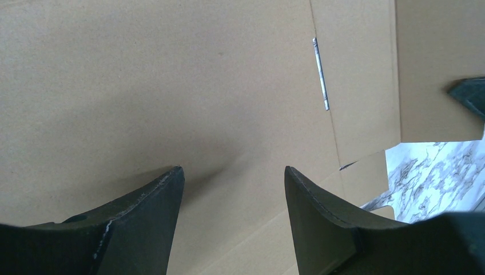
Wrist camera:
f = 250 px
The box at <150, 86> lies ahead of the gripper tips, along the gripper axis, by one inch.
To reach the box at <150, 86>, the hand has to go left.
